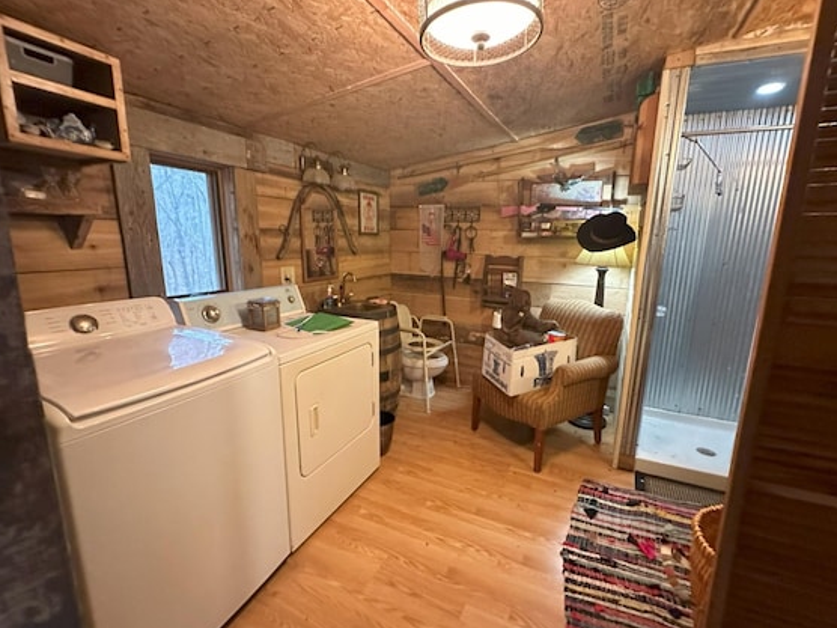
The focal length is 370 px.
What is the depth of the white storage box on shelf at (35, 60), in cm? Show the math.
Edges: (6, 49), (73, 72)
Actual size ~ 22.2 cm
Apparent size = sqrt((73 - 6)**2 + (72 - 49)**2) = 71 px
Depth = focal length * actual size / apparent size = 370 * 22.2 / 71 = 115.7 cm
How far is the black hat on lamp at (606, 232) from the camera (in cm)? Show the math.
Edges: (576, 239), (633, 227)
Actual size ~ 36.9 cm
Apparent size = sqrt((633 - 576)**2 + (239 - 227)**2) = 58 px
Depth = focal length * actual size / apparent size = 370 * 36.9 / 58 = 235.4 cm
